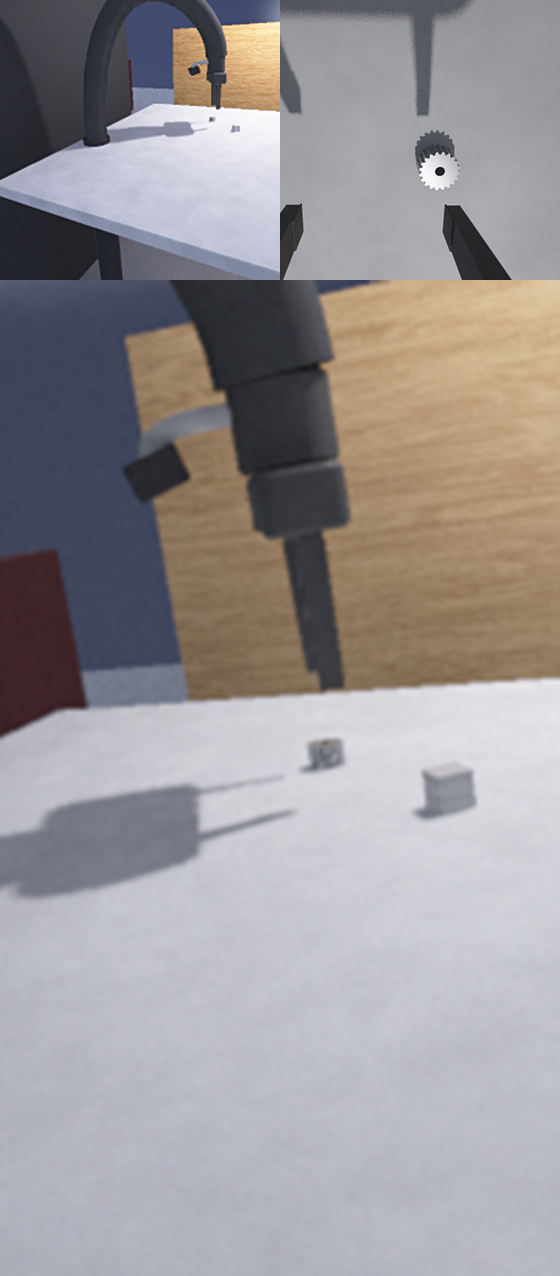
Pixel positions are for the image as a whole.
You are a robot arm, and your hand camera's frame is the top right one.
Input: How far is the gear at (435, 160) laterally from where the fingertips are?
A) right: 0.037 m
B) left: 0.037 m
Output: A
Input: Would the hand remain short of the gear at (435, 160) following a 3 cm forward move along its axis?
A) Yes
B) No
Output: A
